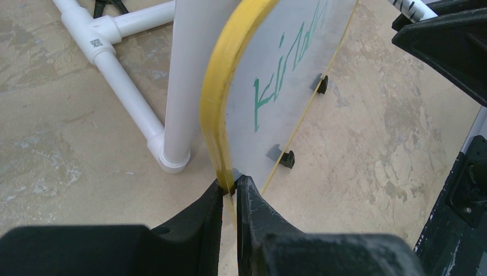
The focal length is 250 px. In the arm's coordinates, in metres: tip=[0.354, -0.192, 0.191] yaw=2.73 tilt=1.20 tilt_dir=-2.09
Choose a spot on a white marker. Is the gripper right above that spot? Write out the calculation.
White marker: at (420, 14)
Spot straight below the gripper: (201, 206)
Error right in the picture ≈ 0.100 m
Error up in the picture ≈ 0.096 m
Picture right, in the arm's axes = (cos(yaw), sin(yaw)) = (cos(2.73), sin(2.73)) = (-0.916, 0.400)
Picture up, in the arm's axes = (-sin(yaw), cos(yaw)) = (-0.400, -0.916)
Move = error right * picture right + error up * picture up = 0.100 * (-0.916, 0.400) + 0.096 * (-0.400, -0.916) = (-0.130, -0.048) m
Target = tip + move = (0.354, -0.192) + (-0.130, -0.048) = (0.224, -0.240) m
Distance to move = sqrt((-0.130)^2 + (-0.048)^2) = 0.139 m
Lined up (within 0.02 m)? 0.139 >= 0.02, so no
